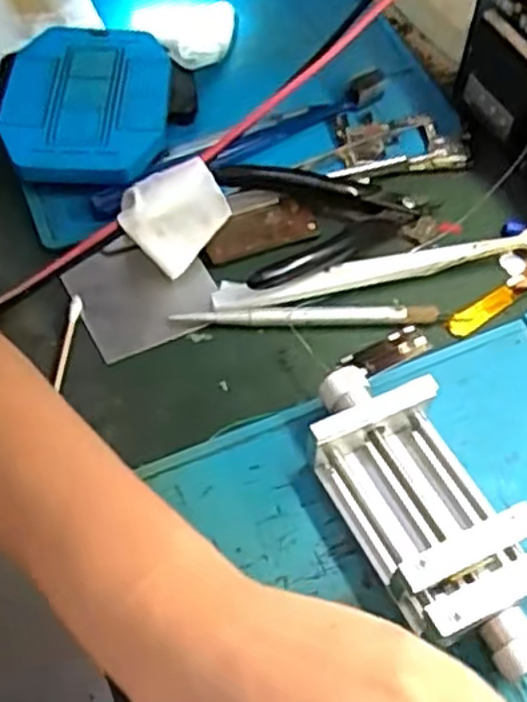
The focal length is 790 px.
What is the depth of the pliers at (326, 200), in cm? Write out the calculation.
Opposite edges: (214, 170), (421, 218)
Physical span across the line of sight ≈ 10.9 cm
Apparent span = √((421 − 214)² + (218 − 170)²) = 212 px
Distance from the camera = focal length × physical span / apparent span = 790 × 10.9 / 212 = 40.6 cm
